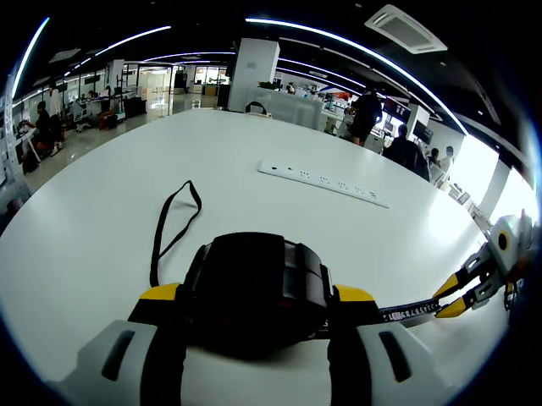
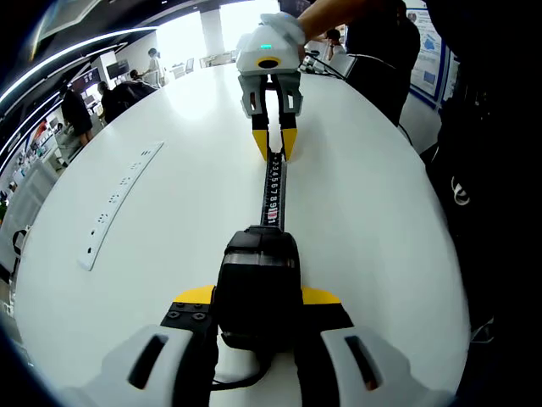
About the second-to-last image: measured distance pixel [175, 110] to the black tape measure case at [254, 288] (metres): 4.54
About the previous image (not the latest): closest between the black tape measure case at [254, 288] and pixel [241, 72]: black tape measure case at [254, 288]
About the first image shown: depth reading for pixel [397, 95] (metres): 4.14
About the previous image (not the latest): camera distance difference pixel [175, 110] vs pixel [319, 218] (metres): 3.17
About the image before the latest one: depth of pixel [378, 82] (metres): 4.03
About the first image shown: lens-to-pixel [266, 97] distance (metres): 0.84
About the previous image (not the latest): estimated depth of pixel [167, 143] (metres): 0.36
